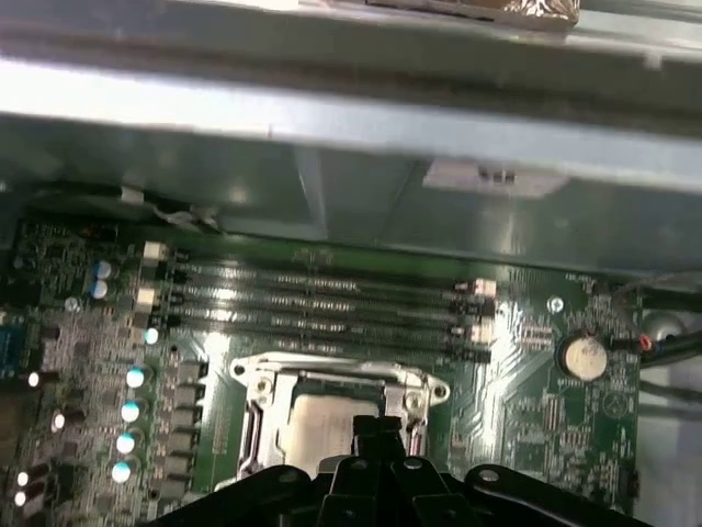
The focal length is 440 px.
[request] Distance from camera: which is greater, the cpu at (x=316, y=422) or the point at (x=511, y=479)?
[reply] The cpu at (x=316, y=422).
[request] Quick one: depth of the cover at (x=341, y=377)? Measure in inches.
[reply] About 7.9 inches.
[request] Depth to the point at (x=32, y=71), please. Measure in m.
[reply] Looks like 0.061 meters.
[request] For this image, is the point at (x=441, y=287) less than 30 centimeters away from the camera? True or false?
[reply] True.
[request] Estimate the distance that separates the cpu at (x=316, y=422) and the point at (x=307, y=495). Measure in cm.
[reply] Estimated: 8.8 centimeters.
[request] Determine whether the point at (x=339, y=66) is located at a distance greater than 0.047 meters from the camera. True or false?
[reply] True.
